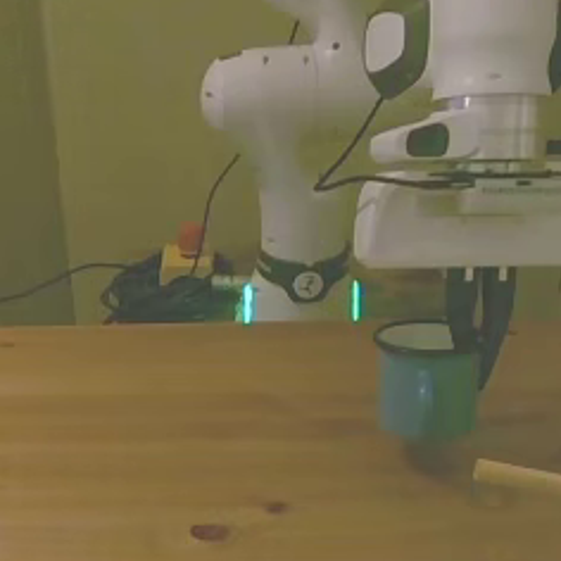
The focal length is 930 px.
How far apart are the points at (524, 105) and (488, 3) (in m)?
0.075
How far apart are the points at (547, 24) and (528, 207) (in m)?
0.130
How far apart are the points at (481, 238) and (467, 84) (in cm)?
11.4
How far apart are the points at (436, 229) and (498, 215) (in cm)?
4.8
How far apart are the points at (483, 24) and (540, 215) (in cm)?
14.8
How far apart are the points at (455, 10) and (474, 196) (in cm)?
13.4
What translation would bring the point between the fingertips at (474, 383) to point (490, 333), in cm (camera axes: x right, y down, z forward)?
0.7, -3.9, -1.9
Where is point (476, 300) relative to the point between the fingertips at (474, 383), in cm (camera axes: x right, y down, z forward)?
-0.7, -6.5, -2.6
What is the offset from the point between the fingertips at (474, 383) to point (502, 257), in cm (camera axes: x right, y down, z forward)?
0.9, -9.7, -3.8
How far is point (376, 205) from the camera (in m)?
0.700
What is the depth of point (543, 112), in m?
0.680
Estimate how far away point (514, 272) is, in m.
0.728
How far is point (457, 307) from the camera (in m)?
0.737
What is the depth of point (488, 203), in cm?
71.2
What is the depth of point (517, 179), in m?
0.696
